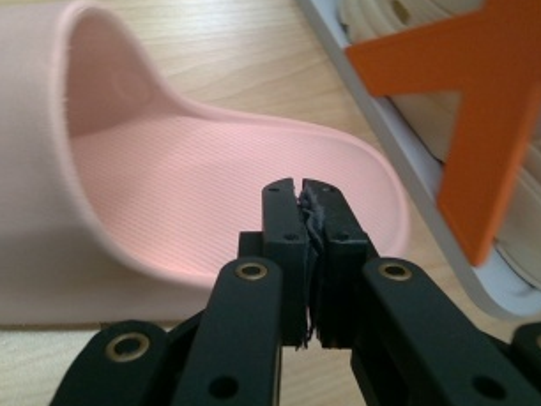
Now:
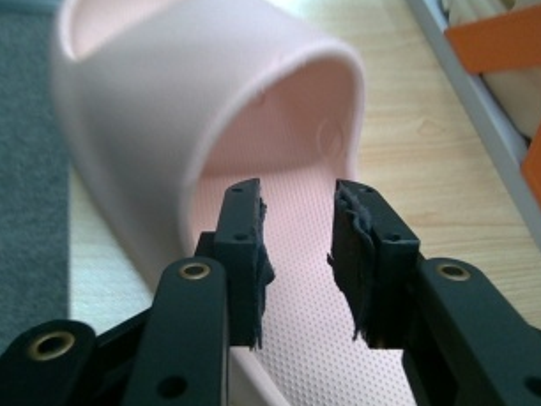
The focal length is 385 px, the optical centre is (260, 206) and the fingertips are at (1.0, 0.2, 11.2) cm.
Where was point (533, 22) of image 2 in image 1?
[428, 41]
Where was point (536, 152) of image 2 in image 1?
[449, 184]
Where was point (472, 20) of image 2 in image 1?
[371, 36]
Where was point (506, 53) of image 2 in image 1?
[406, 76]
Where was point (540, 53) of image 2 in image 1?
[437, 78]
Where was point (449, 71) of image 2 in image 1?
[355, 93]
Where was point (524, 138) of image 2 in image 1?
[440, 164]
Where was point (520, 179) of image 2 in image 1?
[437, 213]
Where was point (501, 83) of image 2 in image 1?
[409, 105]
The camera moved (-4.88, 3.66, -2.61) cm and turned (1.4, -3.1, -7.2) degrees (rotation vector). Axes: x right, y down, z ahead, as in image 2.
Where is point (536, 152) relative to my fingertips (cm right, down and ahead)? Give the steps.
Same point in image 1: (449, 184)
Lens distortion: small
Corrected for the turn = (449, 184) rotated by (-1.4, 3.1, 7.2) degrees = (476, 219)
Shift in y = 219 - 152 = 67 px
Pixels from centre = 219 - 206 = 13 px
Depth = (focal length * move down - pixels from centre * move ahead) / shift = (385 * 3.66 - 13 * (-2.61)) / 67 = (1409.1 - (-33.93)) / 67 = 1443.03 / 67 = 21.5 cm
Right of the camera: about 15.6 cm
Down from the camera: about -3.1 cm
From the fingertips = (right, down, depth) - fingertips = (15.6, -3.1, 21.5) - (1.0, 0.2, 11.2) = (14.6, -3.3, 10.3) cm
Would closing now pinch that exact spot? no
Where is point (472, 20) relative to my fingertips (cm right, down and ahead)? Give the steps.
Same point in image 1: (371, 36)
Lens distortion: small
Corrected for the turn = (371, 36) rotated by (-1.4, 3.1, 7.2) degrees = (413, 61)
Shift in x = 413 - 472 = -59 px
Pixels from centre = 413 - 260 = 153 px
Depth = (focal length * move right - pixels from centre * move ahead) / shift = (385 * (-4.88) - 153 * (-2.61)) / (-59) = (-1878.8 - (-399.33)) / (-59) = -1479.47 / (-59) = 25.1 cm
Right of the camera: about 14.0 cm
Down from the camera: about -12.3 cm
From the fingertips = (right, down, depth) - fingertips = (14.0, -12.3, 25.1) - (1.0, 0.2, 11.2) = (13.0, -12.5, 13.9) cm
Would closing now pinch that exact spot? no
